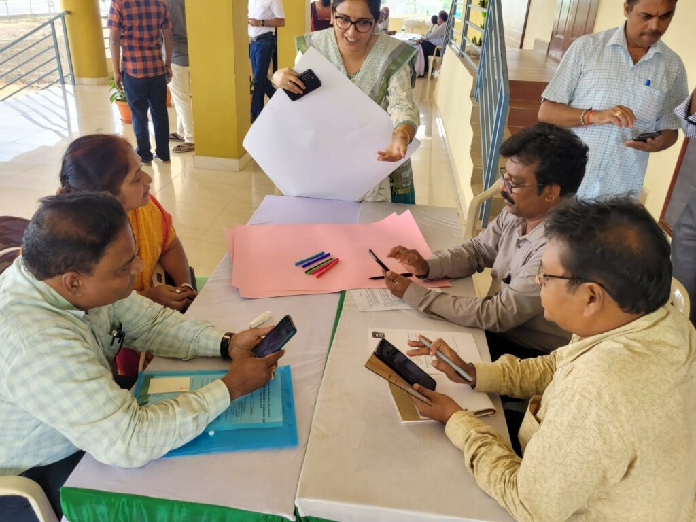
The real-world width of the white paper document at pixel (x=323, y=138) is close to 0.51 meters.
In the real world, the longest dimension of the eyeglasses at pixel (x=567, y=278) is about 0.17 meters.
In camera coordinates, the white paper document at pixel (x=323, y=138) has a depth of 2.82 meters.
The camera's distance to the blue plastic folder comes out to 1.64 meters.
